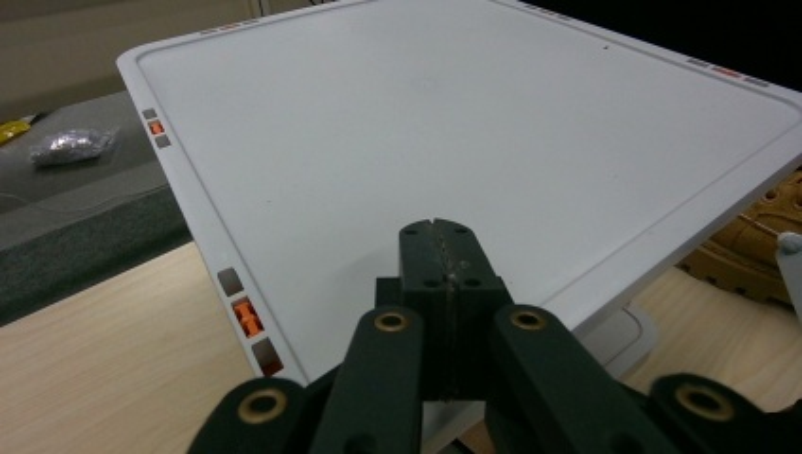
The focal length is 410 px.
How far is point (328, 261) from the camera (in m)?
0.12
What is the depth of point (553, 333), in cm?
6.5
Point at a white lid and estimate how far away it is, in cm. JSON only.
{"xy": [454, 142], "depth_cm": 16.3}
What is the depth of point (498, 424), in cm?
7.3
